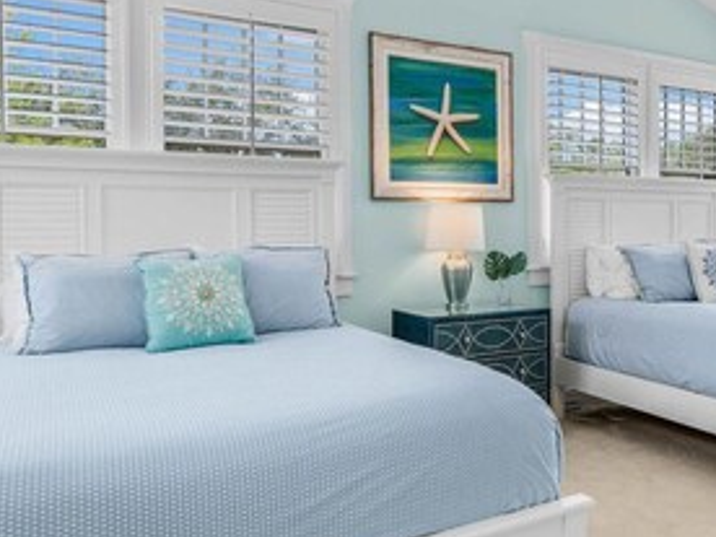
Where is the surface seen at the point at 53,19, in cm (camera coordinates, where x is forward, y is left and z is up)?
(365, 125, 107)

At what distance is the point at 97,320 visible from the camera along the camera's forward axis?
9.68ft

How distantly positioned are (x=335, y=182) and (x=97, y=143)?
42.4 inches

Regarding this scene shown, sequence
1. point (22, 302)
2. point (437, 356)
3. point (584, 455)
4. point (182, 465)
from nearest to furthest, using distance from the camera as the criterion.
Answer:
point (182, 465) → point (437, 356) → point (22, 302) → point (584, 455)

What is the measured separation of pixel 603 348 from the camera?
4.13 meters

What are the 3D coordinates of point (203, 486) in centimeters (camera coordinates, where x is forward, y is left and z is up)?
(162, 28, -42)

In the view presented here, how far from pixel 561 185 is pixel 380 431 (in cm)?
317

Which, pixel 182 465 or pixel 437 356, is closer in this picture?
pixel 182 465

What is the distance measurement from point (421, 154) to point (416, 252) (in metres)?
0.55

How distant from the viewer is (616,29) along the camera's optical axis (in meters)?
4.87

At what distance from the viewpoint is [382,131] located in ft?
14.0

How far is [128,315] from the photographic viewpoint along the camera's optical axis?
2.99m

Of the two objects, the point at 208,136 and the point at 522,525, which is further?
the point at 208,136

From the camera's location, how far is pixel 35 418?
188 cm

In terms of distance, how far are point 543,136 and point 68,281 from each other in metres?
2.82

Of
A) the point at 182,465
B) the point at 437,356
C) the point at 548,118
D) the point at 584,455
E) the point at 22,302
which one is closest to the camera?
the point at 182,465

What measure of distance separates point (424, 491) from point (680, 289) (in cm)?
293

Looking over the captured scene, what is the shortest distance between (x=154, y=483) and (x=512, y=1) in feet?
12.5

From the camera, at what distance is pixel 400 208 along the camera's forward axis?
4.34 meters

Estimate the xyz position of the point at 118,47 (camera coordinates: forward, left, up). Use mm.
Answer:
(3742, 1024, 987)

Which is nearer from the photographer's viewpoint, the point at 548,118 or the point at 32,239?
the point at 32,239

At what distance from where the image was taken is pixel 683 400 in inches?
137

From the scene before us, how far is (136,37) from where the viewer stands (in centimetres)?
377
